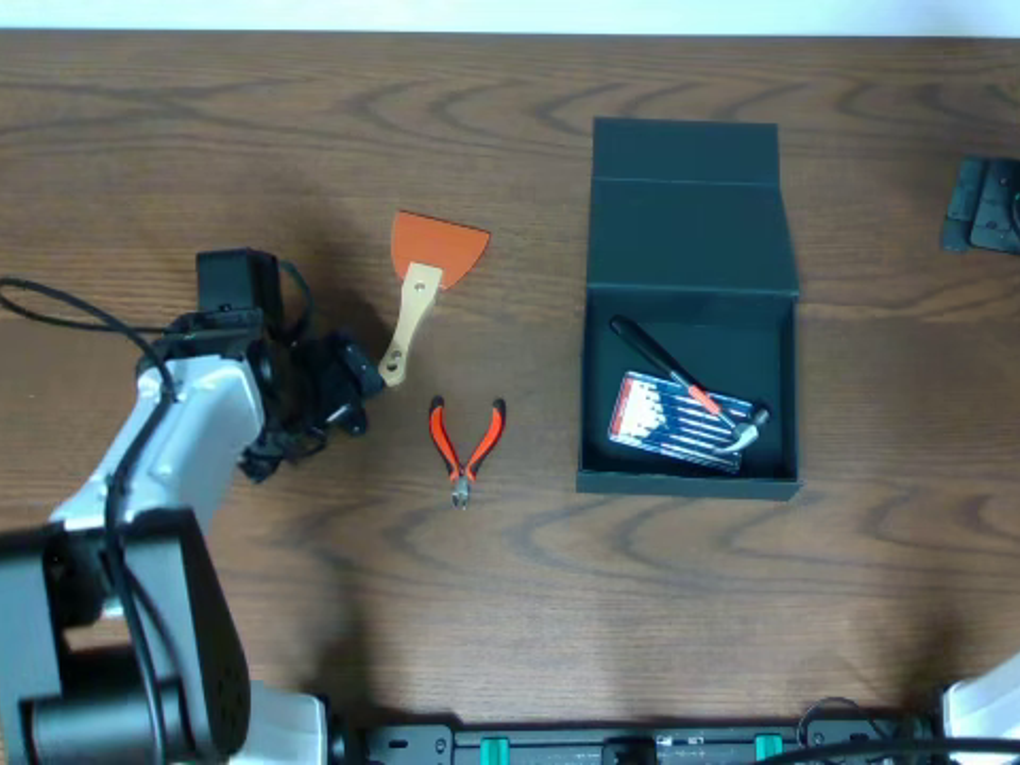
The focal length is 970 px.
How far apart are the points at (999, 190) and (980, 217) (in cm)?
2.3
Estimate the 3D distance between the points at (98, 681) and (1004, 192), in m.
0.64
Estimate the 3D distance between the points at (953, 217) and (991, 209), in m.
0.03
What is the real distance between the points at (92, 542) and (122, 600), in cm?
3.6
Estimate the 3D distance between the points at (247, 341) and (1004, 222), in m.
0.53
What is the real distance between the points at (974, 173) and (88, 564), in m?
0.63
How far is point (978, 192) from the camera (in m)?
0.72
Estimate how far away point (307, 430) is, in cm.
80.4
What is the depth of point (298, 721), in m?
0.65
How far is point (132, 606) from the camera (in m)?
0.43
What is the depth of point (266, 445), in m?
0.80
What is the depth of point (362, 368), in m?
0.83
